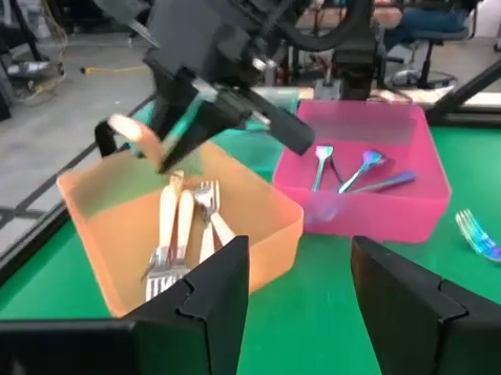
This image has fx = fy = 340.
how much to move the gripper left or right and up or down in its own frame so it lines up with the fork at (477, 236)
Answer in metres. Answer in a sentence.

Move the gripper 0.219 m to the right and 0.118 m down.

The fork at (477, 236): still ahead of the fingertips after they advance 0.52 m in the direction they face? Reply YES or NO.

NO

